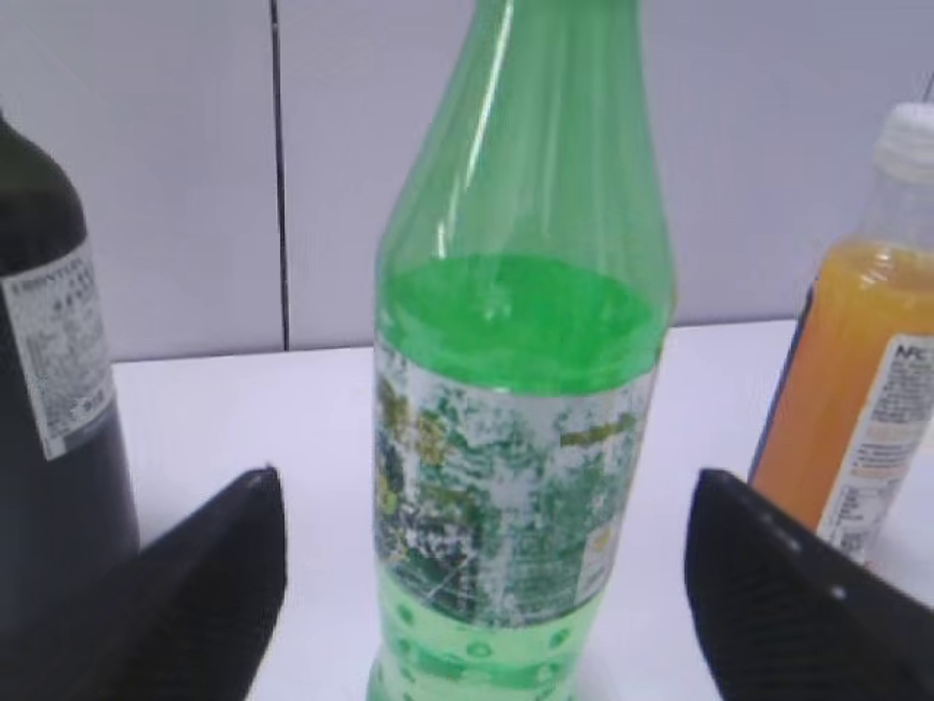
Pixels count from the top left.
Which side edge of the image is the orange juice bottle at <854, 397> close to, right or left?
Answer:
right
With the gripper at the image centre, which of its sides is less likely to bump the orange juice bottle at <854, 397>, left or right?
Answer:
left
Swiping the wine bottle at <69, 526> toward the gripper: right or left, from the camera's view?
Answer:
right
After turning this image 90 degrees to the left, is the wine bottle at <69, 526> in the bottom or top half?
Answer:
bottom
